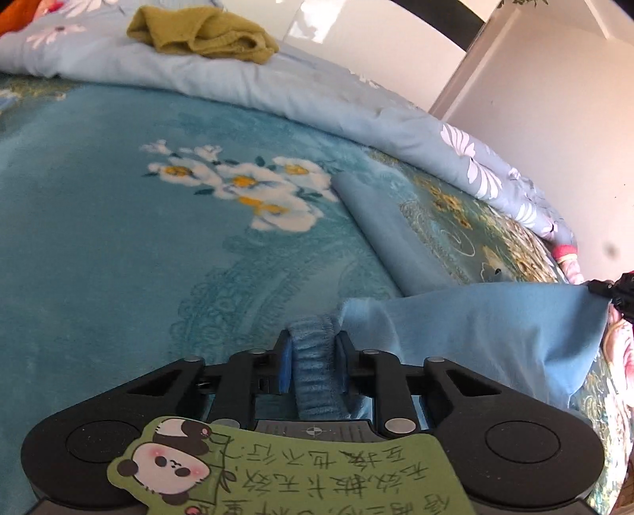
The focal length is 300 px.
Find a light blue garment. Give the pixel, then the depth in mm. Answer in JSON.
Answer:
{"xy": [496, 329], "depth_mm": 185}

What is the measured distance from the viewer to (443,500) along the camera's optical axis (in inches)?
1.41

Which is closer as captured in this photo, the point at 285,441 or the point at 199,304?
the point at 285,441

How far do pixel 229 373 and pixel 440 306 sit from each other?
0.152 metres

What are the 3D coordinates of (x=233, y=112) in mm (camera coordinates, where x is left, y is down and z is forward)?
(114, -227, 370)

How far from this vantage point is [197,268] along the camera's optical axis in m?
0.179

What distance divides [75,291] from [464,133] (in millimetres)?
817

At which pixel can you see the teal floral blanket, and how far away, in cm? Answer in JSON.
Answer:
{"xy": [118, 237], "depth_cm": 16.6}

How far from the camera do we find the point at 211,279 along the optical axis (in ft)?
0.584

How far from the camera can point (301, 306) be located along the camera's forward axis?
19.3cm

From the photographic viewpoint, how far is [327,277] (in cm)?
22.3

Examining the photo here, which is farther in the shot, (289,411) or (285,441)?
(289,411)

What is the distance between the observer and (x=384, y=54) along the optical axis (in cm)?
133.4

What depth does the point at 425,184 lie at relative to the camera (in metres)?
0.486

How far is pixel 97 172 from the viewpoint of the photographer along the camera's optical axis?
0.631 ft

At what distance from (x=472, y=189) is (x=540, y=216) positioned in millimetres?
372

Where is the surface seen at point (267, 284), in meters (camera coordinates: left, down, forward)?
(0.030, 0.009, 0.194)

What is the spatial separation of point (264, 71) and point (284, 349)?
43.1cm
